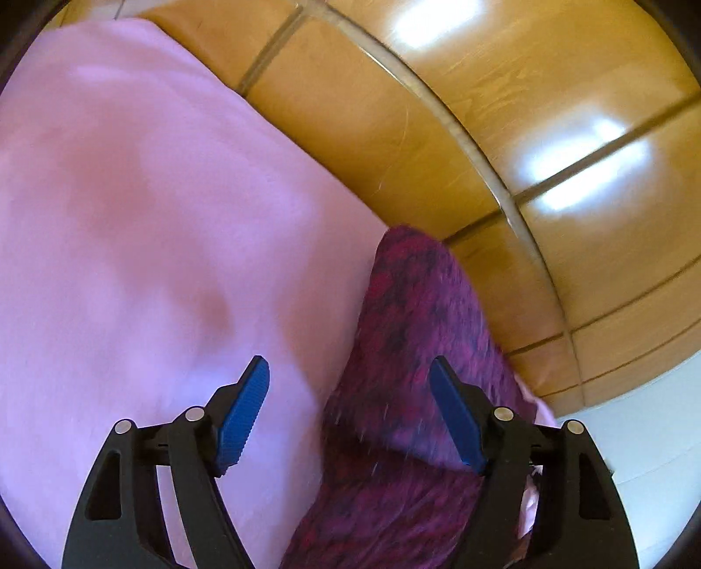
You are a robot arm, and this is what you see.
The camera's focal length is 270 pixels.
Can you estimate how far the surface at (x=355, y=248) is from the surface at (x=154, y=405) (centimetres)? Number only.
22.4
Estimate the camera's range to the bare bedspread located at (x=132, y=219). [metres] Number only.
0.124
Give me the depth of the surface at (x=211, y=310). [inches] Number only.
5.7
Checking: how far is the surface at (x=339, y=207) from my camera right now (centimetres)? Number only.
28.5
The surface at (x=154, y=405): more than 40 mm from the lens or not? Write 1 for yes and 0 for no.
1
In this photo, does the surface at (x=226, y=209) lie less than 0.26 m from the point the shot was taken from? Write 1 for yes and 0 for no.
1
